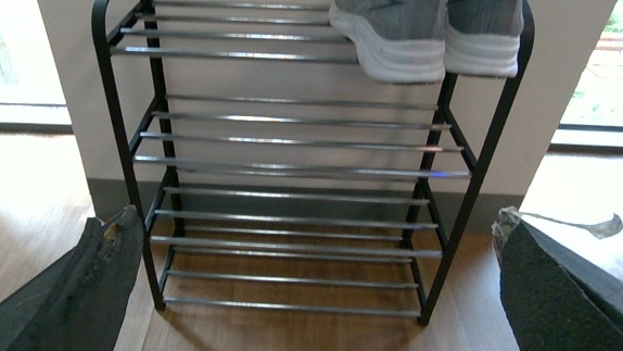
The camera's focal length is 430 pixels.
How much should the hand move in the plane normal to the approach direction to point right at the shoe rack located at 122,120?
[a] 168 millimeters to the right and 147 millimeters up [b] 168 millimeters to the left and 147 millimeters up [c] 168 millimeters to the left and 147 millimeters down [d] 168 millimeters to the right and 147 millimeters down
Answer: c
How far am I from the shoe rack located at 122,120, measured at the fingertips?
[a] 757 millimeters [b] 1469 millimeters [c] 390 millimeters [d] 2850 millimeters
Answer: c
